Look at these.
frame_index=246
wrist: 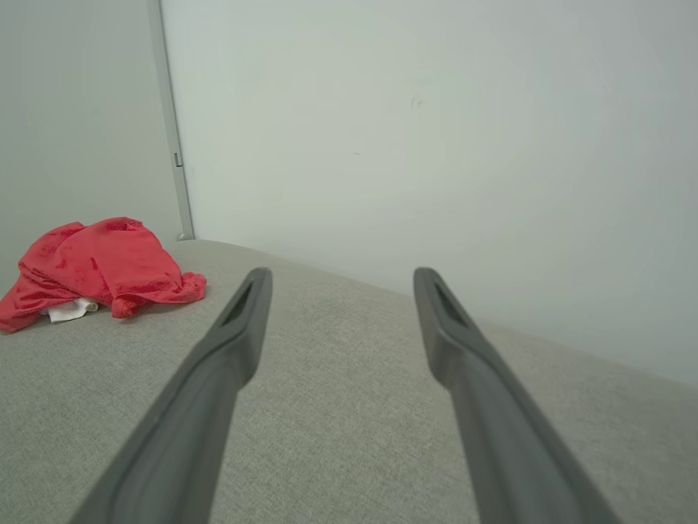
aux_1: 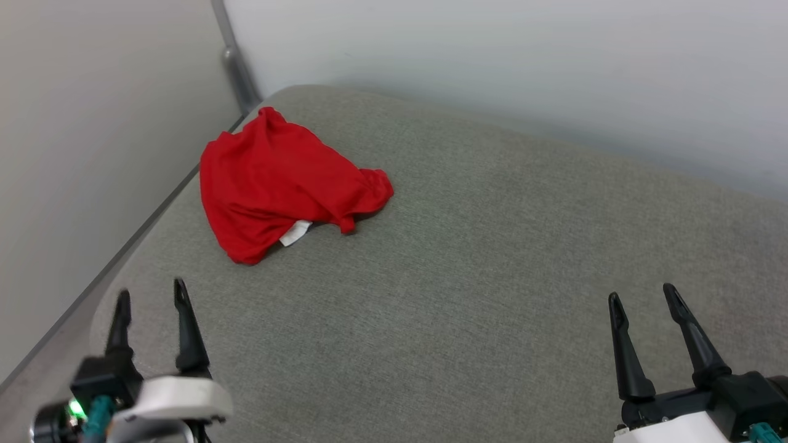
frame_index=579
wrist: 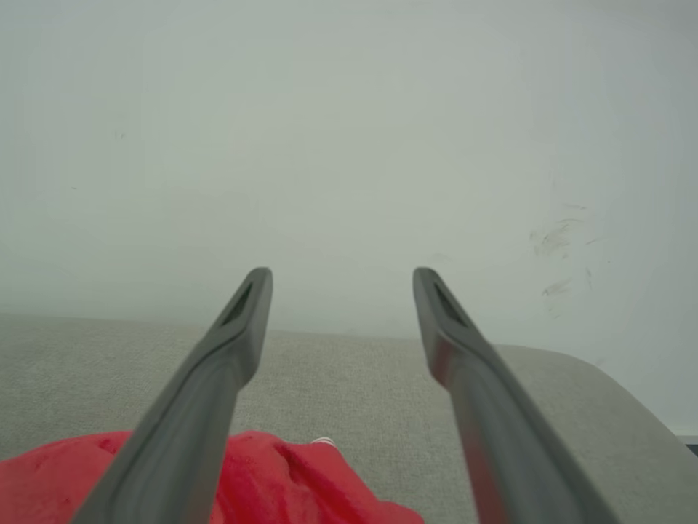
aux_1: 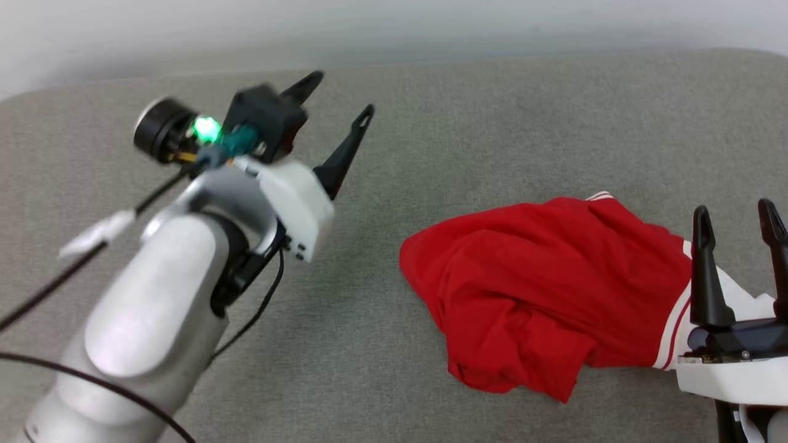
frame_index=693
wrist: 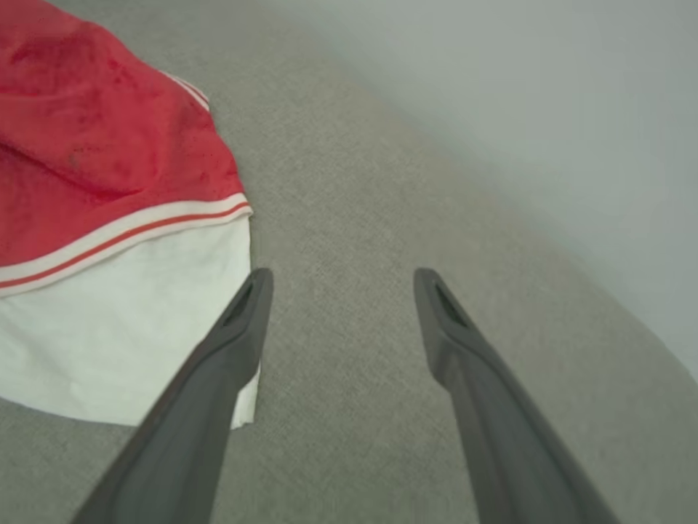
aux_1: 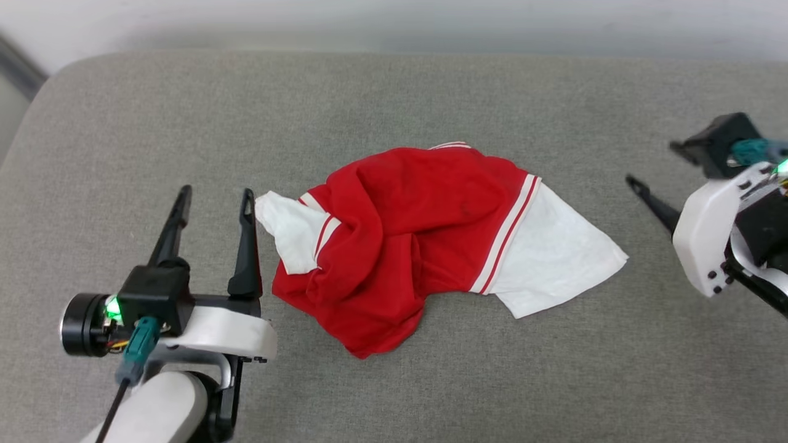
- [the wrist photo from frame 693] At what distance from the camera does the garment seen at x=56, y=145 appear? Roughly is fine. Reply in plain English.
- Close to 0.19 m.
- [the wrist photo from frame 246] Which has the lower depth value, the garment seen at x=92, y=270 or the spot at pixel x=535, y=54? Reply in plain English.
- The garment seen at x=92, y=270, by the look of it.
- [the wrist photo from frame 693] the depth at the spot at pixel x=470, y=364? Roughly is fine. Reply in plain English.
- 0.08 m from the camera.
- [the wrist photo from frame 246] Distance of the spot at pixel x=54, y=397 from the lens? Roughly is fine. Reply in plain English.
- 0.29 m, roughly.
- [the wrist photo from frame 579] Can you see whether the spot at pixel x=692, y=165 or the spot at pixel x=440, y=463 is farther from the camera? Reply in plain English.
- The spot at pixel x=692, y=165 is deeper.
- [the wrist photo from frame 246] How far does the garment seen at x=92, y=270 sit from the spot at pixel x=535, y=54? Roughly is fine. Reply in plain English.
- Estimated: 0.63 m.
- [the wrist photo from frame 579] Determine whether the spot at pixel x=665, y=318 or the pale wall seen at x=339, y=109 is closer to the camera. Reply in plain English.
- I'd say the pale wall seen at x=339, y=109.
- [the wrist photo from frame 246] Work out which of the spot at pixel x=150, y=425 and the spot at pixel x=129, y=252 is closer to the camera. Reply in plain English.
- The spot at pixel x=150, y=425 is closer to the camera.
